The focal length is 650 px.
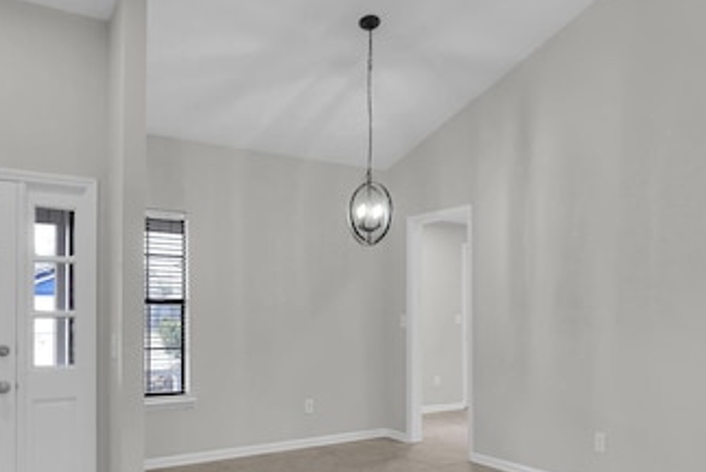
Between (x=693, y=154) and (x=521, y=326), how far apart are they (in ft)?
5.78

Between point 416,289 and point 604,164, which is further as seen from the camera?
point 416,289

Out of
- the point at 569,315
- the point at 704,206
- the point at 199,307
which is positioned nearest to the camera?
the point at 704,206

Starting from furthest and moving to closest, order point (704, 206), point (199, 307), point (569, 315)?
1. point (199, 307)
2. point (569, 315)
3. point (704, 206)

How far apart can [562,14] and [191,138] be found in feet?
10.3

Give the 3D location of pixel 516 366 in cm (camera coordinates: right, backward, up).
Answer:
(129, -493, -103)

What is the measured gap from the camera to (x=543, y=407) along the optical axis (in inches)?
184

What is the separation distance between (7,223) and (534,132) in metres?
3.57

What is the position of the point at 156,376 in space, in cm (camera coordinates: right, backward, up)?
(-168, -557, -123)

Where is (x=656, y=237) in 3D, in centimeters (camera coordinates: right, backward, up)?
(191, -400, -2)

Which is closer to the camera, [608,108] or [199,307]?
[608,108]

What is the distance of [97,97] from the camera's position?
13.6ft

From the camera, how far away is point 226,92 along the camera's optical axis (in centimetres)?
514

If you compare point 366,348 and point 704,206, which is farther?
point 366,348

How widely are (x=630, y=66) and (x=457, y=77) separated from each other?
1395 mm

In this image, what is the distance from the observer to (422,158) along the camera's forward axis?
617cm

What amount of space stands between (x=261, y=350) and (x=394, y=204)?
195 centimetres

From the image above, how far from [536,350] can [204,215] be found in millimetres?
3035

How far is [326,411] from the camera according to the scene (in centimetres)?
617

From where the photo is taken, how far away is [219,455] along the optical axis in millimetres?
5548

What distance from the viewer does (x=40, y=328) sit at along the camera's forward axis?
383 centimetres

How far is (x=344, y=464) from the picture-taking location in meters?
5.30

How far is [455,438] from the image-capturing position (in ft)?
20.8
